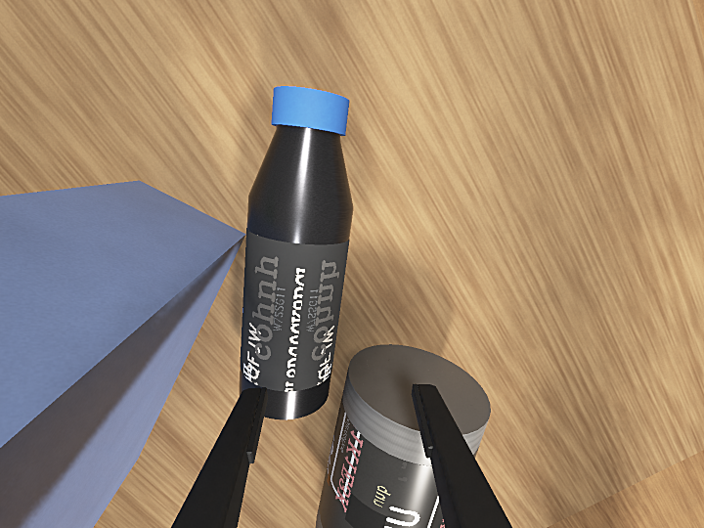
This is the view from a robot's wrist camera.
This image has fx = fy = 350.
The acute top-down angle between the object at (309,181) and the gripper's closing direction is 82°.
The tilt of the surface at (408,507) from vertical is 86°.
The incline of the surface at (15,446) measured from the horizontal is 90°.
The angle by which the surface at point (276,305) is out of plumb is 77°.
